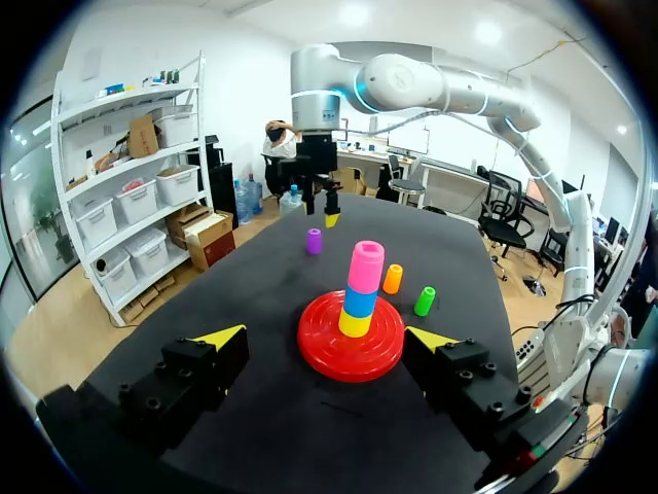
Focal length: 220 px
[request] Length of the pink cylinder at <366, 267>? A rough figure will do.
[reply] approximately 0.06 metres
[request] i need the depth for the pink cylinder at <366, 267>
A rough figure will do.
[reply] approximately 0.25 metres
[request] How much jaw opening does the pink cylinder at <366, 267> require? A rough figure will do.
[reply] approximately 0.04 metres
[request] Give the 3D distance separating the pink cylinder at <366, 267> and the purple cylinder at <314, 237>. A rough figure will do.
[reply] approximately 0.28 metres
